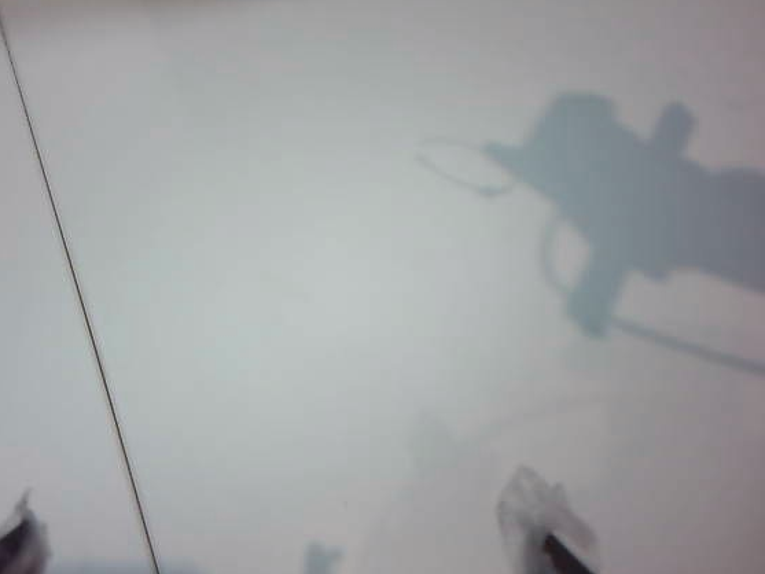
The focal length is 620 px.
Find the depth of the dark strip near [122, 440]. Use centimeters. approx. 28.2 cm
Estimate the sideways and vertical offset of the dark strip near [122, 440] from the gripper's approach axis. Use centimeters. 8.9 cm left, 11.5 cm down
